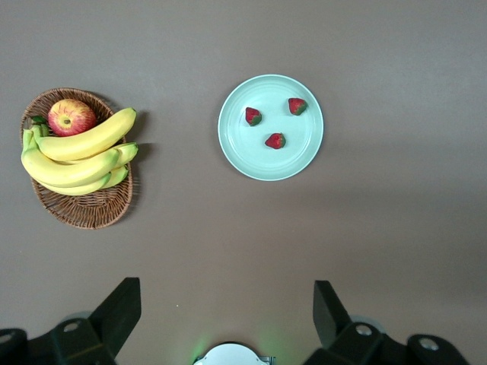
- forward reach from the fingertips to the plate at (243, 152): 43.1 cm
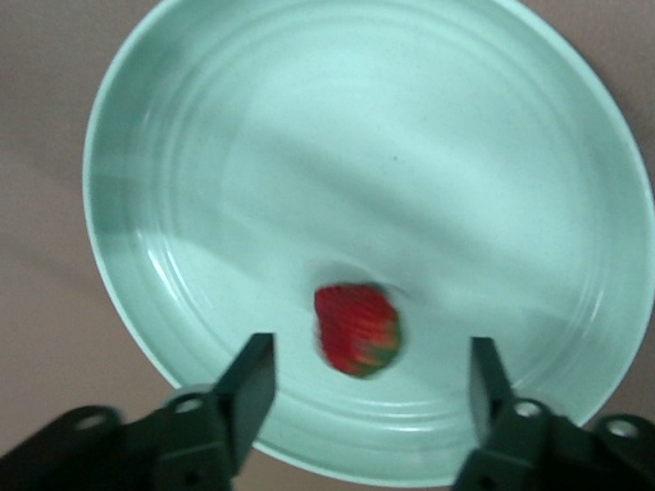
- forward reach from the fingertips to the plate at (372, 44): 0.8 cm
